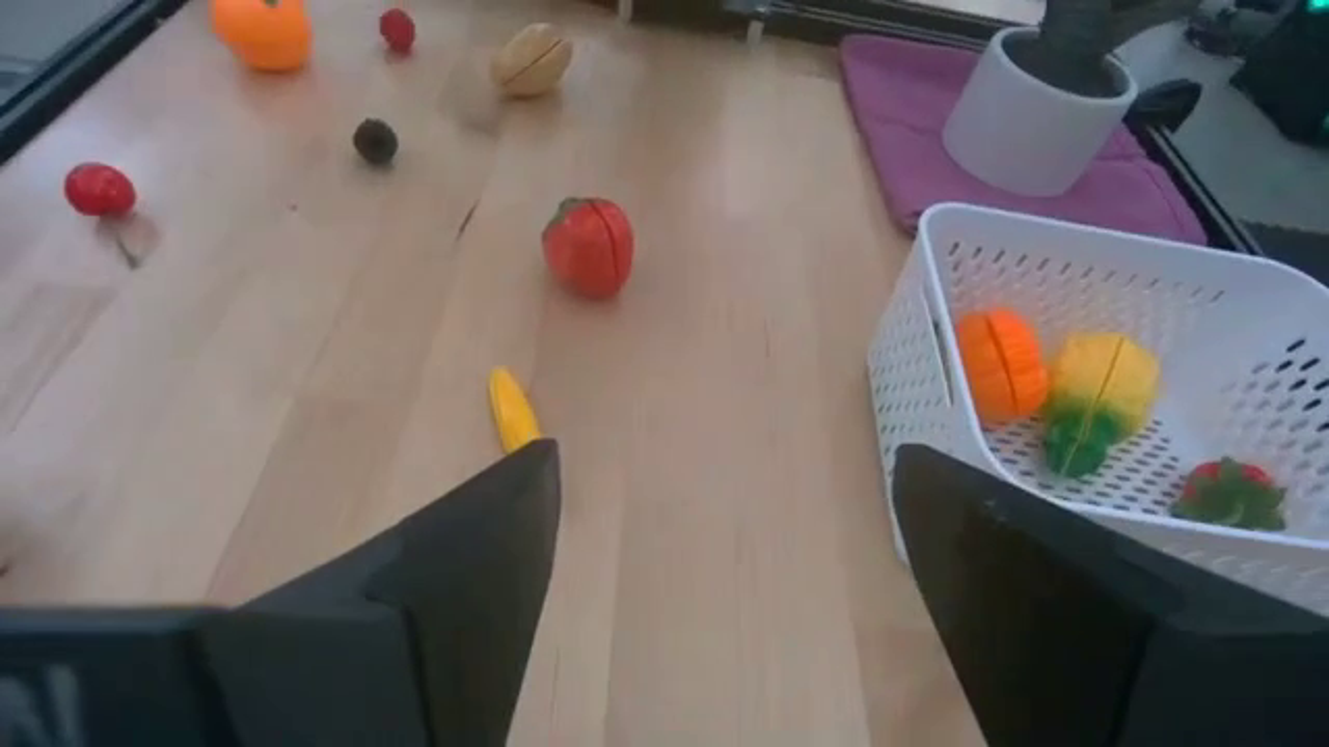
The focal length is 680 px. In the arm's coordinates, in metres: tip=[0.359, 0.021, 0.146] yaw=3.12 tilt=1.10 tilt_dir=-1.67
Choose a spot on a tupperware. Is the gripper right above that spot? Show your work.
Tupperware: at (962, 474)
Spot straight below the gripper: (621, 738)
Offset right in the picture ≈ 0.028 m
Offset up in the picture ≈ -0.008 m, after correcting for the viewing angle (in raw pixels, the point is above the landing spot)
Picture right, in the arm's axes = (cos(yaw), sin(yaw)) = (cos(3.12), sin(3.12)) = (-1.000, 0.022)
Picture up, in the arm's axes = (-sin(yaw), cos(yaw)) = (-0.022, -1.000)
Move = offset right · picture right + offset up · picture up = 0.028 · (-1.000, 0.022) + (-0.008) · (-0.022, -1.000) = (-0.028, 0.009) m
Goal = tip + move = (0.359, 0.021) + (-0.028, 0.009) = (0.331, 0.030) m
Length of the move = √((-0.028)² + 0.009²) = 0.029 m
Lined up (within 0.02 m)? 0.029 ≥ 0.02, so no
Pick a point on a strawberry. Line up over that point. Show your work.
Strawberry: at (1230, 494)
Spot straight below the gripper: (621, 738)
Offset right in the picture ≈ 0.266 m
Offset up in the picture ≈ 0.101 m
Picture right, in the arm's axes = (cos(yaw), sin(yaw)) = (cos(3.12), sin(3.12)) = (-1.000, 0.022)
Picture up, in the arm's axes = (-sin(yaw), cos(yaw)) = (-0.022, -1.000)
Move = offset right · picture right + offset up · picture up = 0.266 · (-1.000, 0.022) + 0.101 · (-0.022, -1.000) = (-0.268, -0.095) m
Goal = tip + move = (0.359, 0.021) + (-0.268, -0.095) = (0.091, -0.074) m
Length of the move = √((-0.268)² + (-0.095)²) = 0.284 m
Lined up already (within 0.02 m)? 0.284 ≥ 0.02, so no
